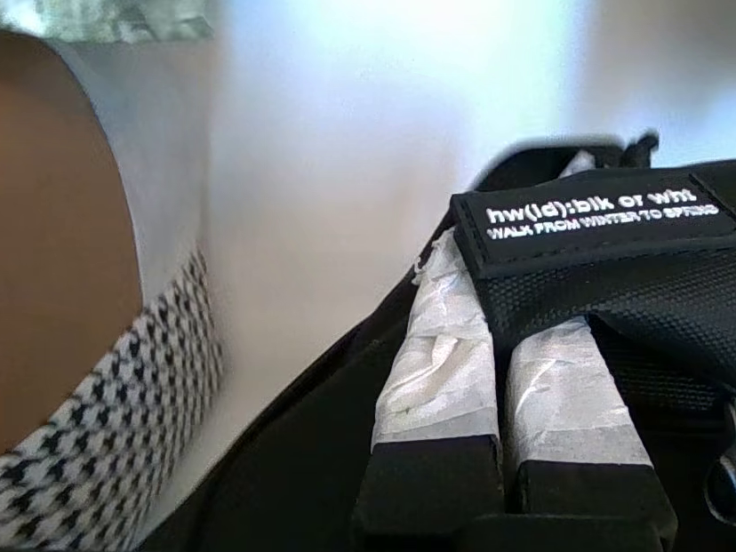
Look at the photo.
The estimated depth of the spot at (3,396) from the camera is 0.286 m.
The spot at (114,395) sits 0.361 m from the camera.
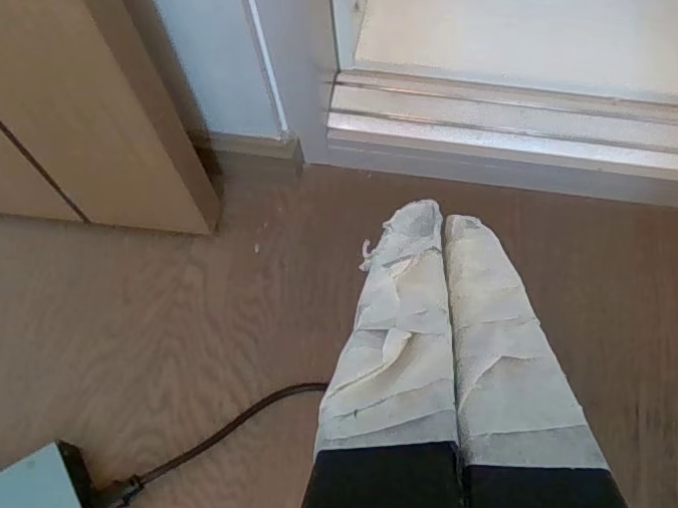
The estimated depth of the spot at (572,109) from the camera is 0.768 m.
The spot at (125,317) sits 0.755 m from the camera.
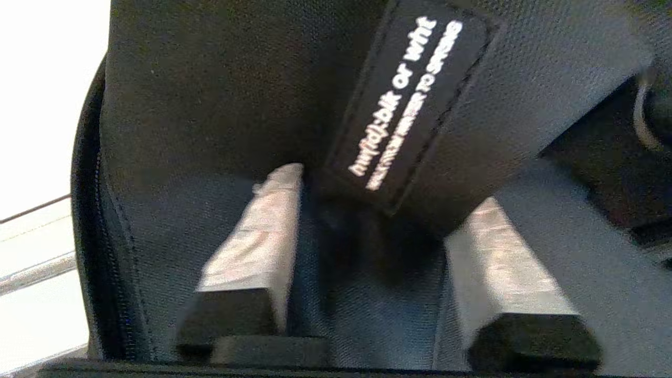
The estimated depth of the spot at (62,155) from the camera is 0.151 m.
The spot at (9,144) sits 0.149 m from the camera.
